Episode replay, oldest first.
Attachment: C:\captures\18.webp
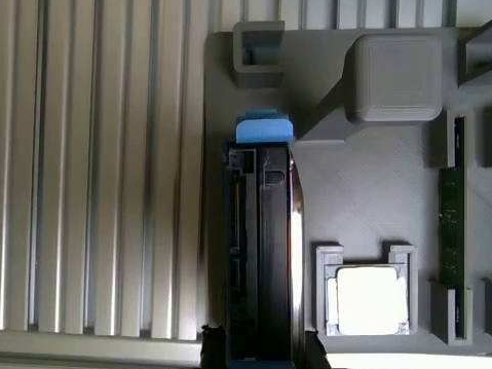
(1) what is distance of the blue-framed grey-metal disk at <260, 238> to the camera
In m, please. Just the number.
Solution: 0.119
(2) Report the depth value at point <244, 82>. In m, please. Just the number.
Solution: 0.261
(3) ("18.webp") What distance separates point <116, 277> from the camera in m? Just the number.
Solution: 0.278
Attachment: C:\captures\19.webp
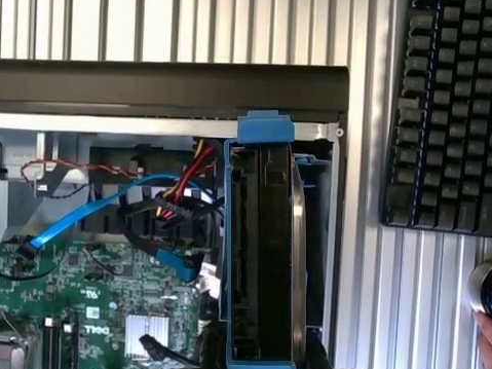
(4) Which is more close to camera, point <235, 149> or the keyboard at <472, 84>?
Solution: point <235, 149>
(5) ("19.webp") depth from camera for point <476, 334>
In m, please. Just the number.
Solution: 0.423
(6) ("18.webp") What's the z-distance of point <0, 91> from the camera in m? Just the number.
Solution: 0.277
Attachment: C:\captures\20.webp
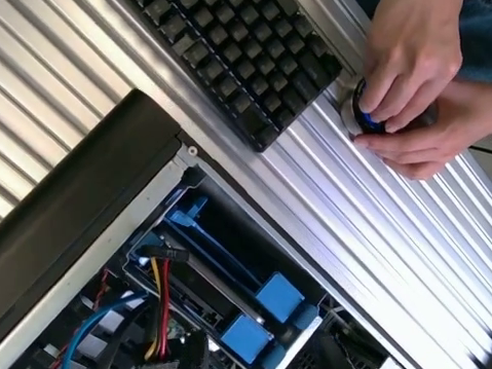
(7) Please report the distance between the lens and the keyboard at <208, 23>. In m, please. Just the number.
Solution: 0.349
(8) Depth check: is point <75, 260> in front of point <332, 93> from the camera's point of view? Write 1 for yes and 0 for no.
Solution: 1
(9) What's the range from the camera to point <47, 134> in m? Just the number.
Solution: 0.338
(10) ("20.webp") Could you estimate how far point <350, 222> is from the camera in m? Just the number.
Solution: 0.453
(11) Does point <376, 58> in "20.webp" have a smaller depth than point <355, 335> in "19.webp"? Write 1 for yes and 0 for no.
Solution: 1
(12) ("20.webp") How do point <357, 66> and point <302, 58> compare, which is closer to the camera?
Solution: point <302, 58>
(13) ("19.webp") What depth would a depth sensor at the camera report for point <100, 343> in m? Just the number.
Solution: 0.414
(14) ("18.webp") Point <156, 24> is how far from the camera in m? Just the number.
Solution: 0.279
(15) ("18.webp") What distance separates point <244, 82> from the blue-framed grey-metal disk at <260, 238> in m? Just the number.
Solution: 0.164
